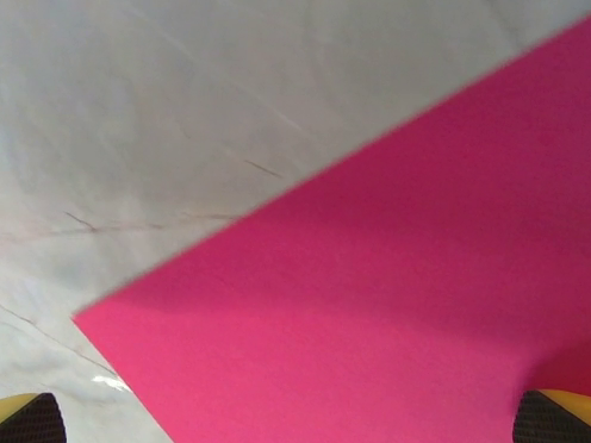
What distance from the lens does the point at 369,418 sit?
107 mm

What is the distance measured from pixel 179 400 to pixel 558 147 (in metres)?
0.104

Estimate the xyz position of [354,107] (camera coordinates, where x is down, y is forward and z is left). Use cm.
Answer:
(-1.9, 8.2, -1.0)

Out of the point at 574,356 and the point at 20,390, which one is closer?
the point at 574,356

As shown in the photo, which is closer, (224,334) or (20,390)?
(224,334)

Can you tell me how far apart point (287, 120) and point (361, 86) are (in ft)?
0.047

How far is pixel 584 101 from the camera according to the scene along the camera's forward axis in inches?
2.87

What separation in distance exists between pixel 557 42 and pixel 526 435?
0.071 metres

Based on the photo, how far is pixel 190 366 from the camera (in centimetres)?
11.5

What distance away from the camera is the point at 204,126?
90 millimetres

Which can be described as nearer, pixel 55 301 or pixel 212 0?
pixel 212 0

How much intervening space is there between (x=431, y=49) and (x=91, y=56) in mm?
63

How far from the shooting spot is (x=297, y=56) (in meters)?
0.081

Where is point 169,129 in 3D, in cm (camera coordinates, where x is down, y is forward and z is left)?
(-1.8, 9.2, 2.5)

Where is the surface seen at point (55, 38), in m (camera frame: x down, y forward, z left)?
(-0.036, 0.090, 0.047)

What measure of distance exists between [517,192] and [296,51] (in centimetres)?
4.4

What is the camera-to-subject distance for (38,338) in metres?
0.125

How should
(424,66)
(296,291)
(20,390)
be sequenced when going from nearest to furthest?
1. (424,66)
2. (296,291)
3. (20,390)

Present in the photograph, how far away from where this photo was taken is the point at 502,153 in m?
0.079

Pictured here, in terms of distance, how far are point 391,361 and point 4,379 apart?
0.116 metres

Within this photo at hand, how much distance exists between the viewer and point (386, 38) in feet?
0.251

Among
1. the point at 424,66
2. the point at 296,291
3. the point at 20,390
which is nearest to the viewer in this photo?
the point at 424,66

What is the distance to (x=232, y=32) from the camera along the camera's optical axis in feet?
0.268
